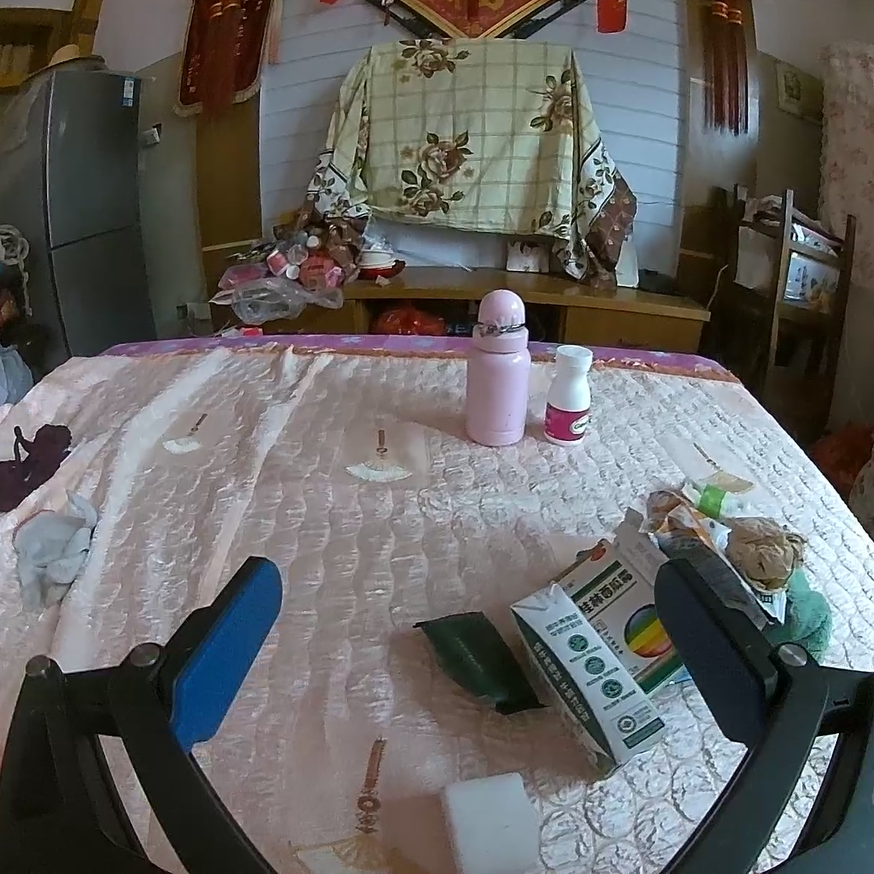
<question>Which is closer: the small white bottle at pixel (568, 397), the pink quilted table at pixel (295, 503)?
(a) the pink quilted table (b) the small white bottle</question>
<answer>(a) the pink quilted table</answer>
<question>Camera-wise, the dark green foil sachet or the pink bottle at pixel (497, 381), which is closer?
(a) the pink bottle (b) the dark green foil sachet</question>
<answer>(b) the dark green foil sachet</answer>
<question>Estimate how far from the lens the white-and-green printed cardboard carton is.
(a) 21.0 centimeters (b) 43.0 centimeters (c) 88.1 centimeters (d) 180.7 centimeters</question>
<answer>(a) 21.0 centimeters</answer>
